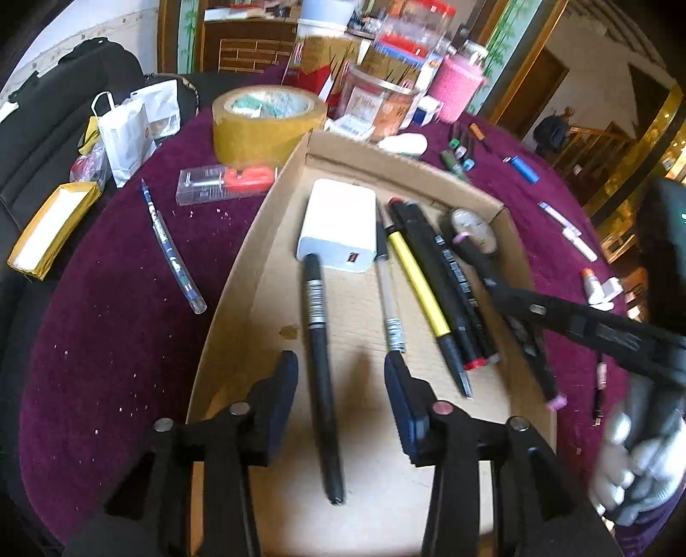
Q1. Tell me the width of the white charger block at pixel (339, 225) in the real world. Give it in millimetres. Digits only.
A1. 46

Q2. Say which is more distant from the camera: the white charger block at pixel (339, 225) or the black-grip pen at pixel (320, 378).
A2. white charger block

